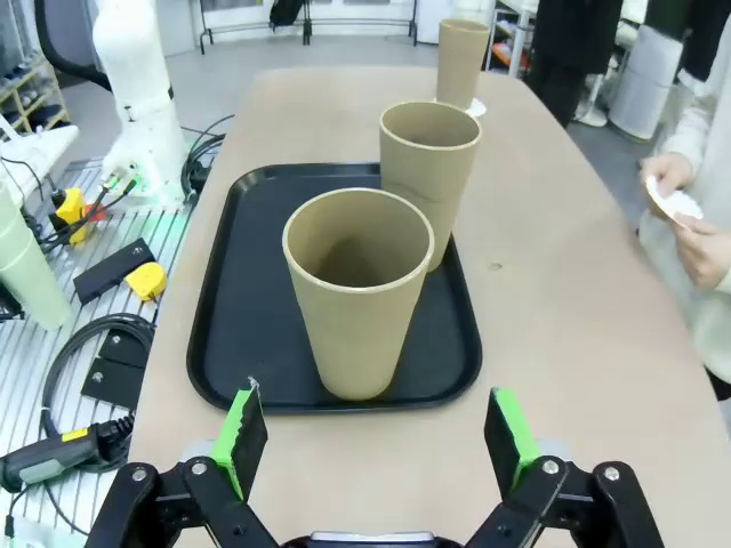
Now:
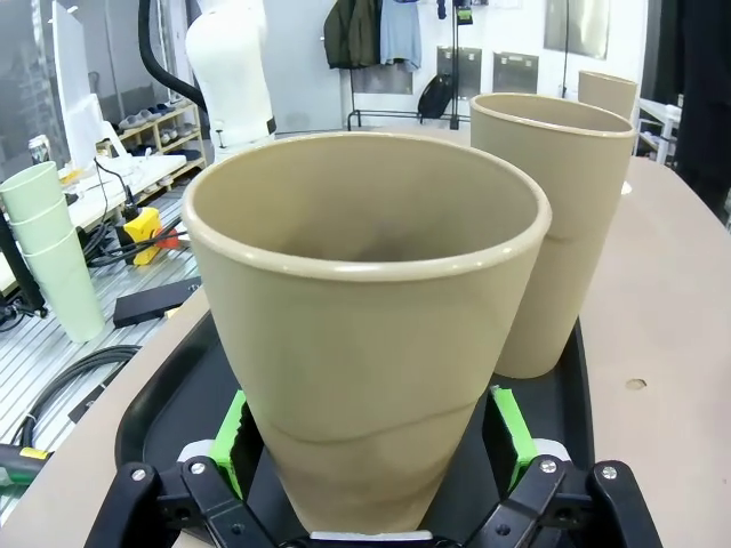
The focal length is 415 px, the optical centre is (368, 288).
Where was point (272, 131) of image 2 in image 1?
[172, 97]
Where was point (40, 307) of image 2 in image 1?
[18, 312]
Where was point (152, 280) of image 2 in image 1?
[94, 254]
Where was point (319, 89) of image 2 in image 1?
[168, 15]
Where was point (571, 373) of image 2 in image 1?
[452, 267]
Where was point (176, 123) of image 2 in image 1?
[33, 83]
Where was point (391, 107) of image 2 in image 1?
[242, 21]
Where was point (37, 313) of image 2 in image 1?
[15, 318]
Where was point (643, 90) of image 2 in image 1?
out of view
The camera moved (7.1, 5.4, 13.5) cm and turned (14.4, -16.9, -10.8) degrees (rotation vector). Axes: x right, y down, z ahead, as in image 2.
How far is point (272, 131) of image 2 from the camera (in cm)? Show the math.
In image 1: (172, 97)
Lens distortion: too large to triangulate
Estimated depth ≈ 65.4 cm
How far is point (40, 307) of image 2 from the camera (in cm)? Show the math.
In image 1: (18, 312)
Lens distortion: too large to triangulate
Estimated depth ≈ 42.9 cm
